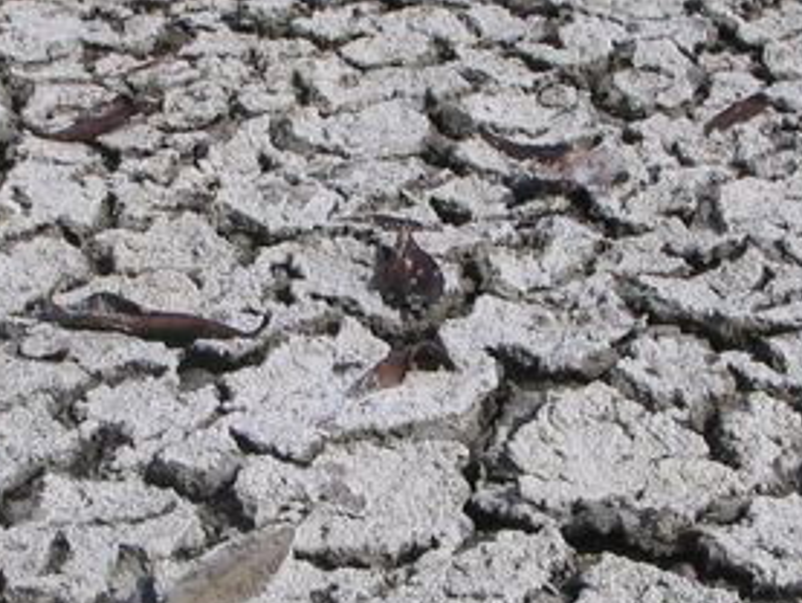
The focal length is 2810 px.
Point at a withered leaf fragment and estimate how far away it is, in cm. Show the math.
Position in the image: (146, 323)
Endpoints: (39, 308), (256, 334)
Size in the image = sqrt((256 - 39)^2 + (334 - 308)^2) = 219 px
Physical size: about 8.5 cm
Distance = focal length * physical size / size in the image = 2810 * 8.5 / 219 = 109.1 cm
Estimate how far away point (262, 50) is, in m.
1.286
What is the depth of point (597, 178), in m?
1.185
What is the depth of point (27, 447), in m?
1.031
